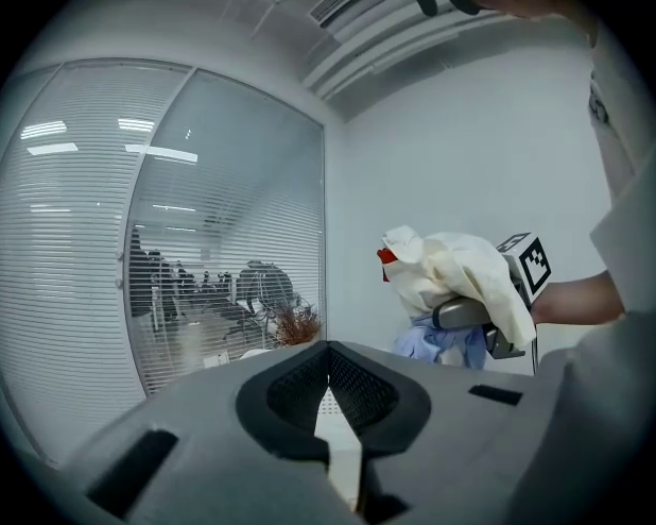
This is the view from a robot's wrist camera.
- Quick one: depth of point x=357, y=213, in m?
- 1.238 m
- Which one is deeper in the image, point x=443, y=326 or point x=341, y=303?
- point x=341, y=303
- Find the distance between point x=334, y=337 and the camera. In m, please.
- 1.140 m
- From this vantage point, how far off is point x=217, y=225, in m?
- 0.651 m
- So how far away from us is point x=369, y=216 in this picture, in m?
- 1.166 m
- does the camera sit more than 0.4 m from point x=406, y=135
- yes
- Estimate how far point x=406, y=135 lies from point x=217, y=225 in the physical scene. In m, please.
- 1.398 m
